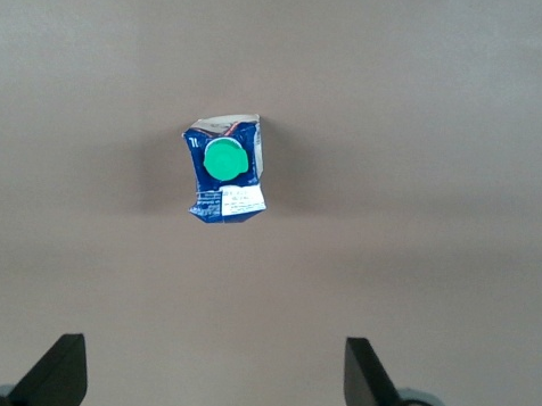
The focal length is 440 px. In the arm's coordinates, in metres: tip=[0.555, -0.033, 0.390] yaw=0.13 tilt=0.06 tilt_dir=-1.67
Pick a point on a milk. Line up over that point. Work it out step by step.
Milk: at (226, 170)
Spot straight below the gripper: (236, 220)
Error right in the picture: about -0.008 m
Error up in the picture: about 0.041 m
Picture right, in the arm's axes = (cos(yaw), sin(yaw)) = (cos(0.13), sin(0.13)) = (0.992, 0.130)
Picture up, in the arm's axes = (-sin(yaw), cos(yaw)) = (-0.130, 0.992)
Move = error right * picture right + error up * picture up = -0.008 * (0.992, 0.130) + 0.041 * (-0.130, 0.992) = (-0.013, 0.040) m
Target = tip + move = (0.555, -0.033) + (-0.013, 0.040) = (0.542, 0.007) m
Length of the move = sqrt((-0.013)^2 + 0.040^2) = 0.042 m
Already lined up (within 0.02 m)? 0.042 >= 0.02, so no
